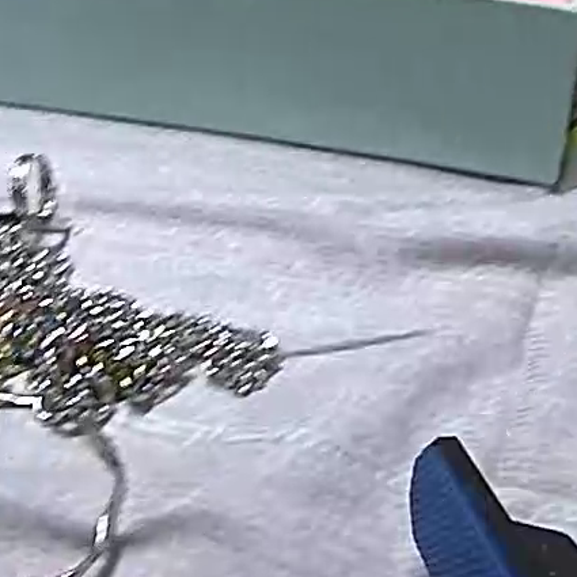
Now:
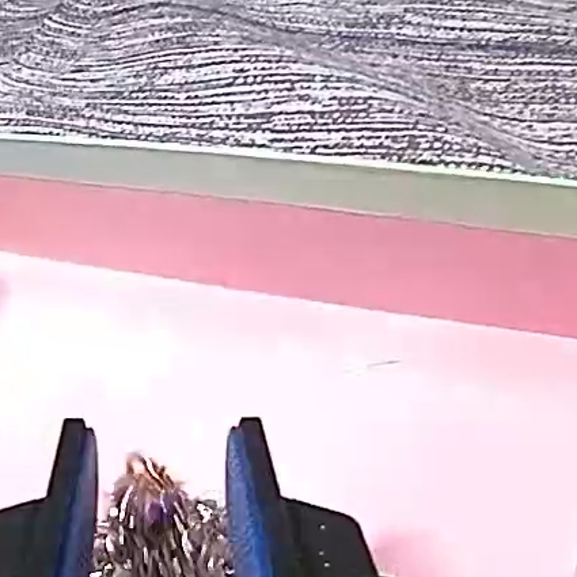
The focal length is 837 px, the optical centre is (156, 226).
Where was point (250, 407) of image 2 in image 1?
out of view
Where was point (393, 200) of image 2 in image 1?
out of view
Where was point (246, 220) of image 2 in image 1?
out of view
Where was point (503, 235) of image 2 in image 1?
out of view
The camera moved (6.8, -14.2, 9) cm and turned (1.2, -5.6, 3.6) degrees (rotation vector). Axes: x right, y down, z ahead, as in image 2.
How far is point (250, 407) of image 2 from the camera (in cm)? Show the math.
In image 1: out of view, so can't triangulate
Depth by eye ≈ 19.8 cm
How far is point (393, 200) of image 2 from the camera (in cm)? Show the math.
In image 1: out of view, so can't triangulate
Depth by eye ≈ 17.8 cm
